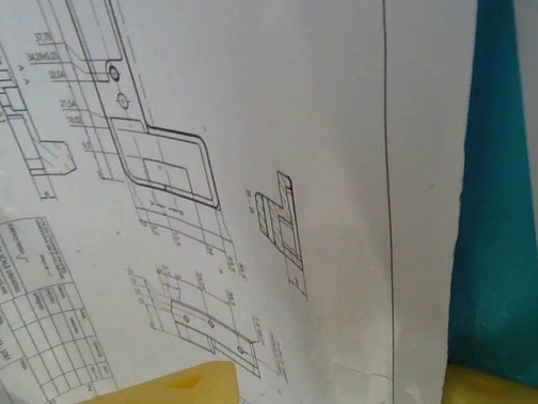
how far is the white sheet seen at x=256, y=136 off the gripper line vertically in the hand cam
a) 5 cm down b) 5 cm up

b) 5 cm up

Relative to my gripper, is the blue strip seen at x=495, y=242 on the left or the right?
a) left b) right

b) right

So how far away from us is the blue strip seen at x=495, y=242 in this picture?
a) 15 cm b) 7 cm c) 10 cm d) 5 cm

b) 7 cm

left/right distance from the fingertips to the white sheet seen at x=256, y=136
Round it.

2 cm to the left

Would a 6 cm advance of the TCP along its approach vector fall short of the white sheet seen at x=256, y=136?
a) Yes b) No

b) No

